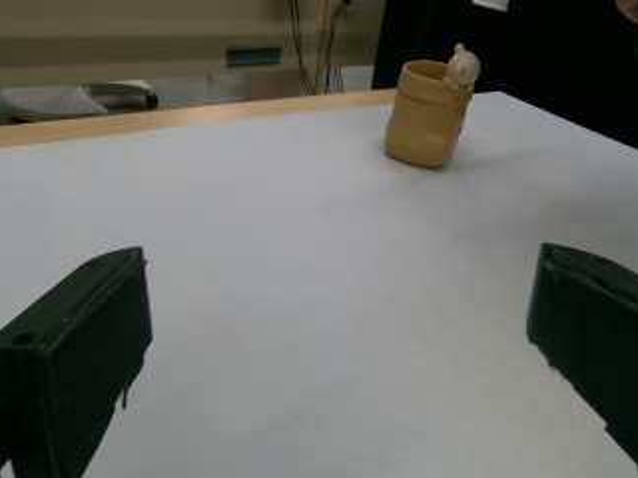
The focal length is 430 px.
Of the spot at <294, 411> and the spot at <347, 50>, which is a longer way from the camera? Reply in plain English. The spot at <347, 50> is more distant.
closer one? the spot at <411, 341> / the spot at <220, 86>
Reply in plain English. The spot at <411, 341> is nearer.
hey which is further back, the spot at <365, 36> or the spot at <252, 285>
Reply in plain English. The spot at <365, 36> is further.
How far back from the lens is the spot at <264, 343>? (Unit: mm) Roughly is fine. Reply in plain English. Looks like 221 mm.
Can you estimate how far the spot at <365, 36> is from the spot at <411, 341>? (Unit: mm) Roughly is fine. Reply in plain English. That's roughly 1650 mm.
